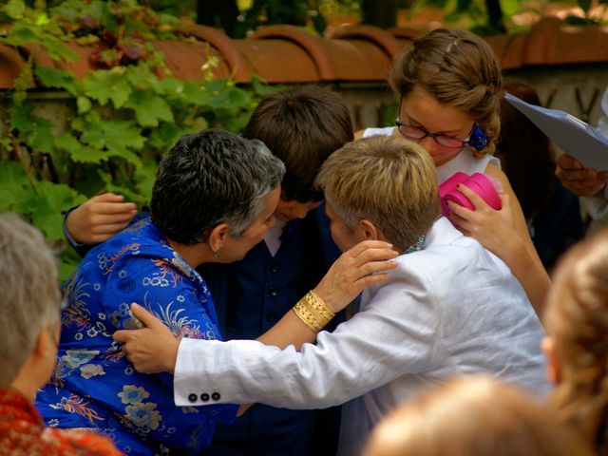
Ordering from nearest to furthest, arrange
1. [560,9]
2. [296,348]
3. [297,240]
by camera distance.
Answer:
[296,348] → [297,240] → [560,9]

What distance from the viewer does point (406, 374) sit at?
4996 millimetres

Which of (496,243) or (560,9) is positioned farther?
(560,9)

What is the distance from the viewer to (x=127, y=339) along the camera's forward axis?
4.63 meters

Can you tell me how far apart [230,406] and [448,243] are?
773 mm

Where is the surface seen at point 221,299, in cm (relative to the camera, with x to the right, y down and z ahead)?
(-25, 22, 563)

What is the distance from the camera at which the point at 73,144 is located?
6426 millimetres

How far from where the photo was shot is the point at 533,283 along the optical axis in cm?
552

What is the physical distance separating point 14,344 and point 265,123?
241cm

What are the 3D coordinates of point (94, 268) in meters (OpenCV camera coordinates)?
(-0.56, 0.11, 4.96)

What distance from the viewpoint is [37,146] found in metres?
6.29

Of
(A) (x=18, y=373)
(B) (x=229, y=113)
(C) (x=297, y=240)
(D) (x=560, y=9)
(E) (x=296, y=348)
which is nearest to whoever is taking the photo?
(A) (x=18, y=373)

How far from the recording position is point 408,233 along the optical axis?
504cm

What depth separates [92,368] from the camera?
482 centimetres

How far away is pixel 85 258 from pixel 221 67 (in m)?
2.57

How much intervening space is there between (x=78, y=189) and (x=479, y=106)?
5.40 feet

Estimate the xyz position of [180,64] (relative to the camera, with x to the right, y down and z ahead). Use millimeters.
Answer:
(-486, -647, 7328)

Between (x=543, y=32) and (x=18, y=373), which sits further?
(x=543, y=32)

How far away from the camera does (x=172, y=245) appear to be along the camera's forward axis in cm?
514

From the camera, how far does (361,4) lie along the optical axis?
11437mm

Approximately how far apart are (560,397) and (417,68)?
3.22m

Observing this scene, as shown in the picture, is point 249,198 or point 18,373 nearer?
point 18,373

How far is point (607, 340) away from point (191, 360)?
2.07m
